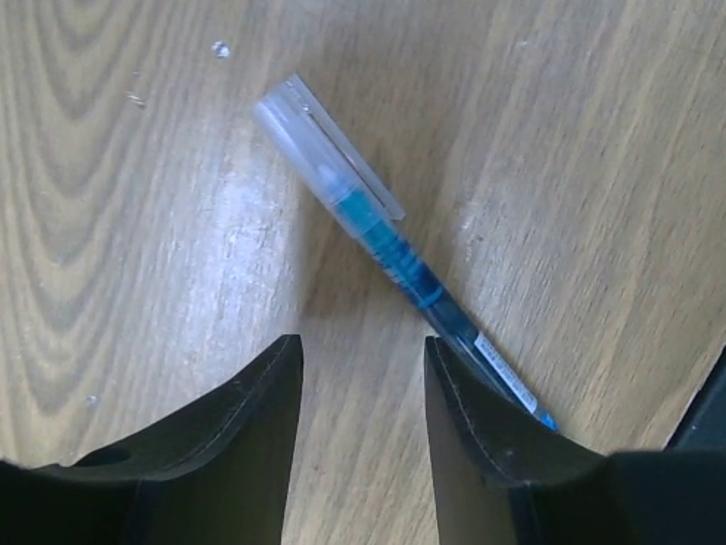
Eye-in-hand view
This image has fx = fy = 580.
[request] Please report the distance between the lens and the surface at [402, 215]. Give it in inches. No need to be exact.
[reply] 6
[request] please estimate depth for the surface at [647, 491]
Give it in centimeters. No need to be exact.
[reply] 3
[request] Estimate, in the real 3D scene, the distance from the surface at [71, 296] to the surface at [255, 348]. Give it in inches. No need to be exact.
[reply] 2
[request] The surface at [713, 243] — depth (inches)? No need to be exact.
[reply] 6
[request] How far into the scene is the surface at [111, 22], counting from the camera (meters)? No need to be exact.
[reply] 0.14
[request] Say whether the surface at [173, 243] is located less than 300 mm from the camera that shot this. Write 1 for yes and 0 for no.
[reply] 1
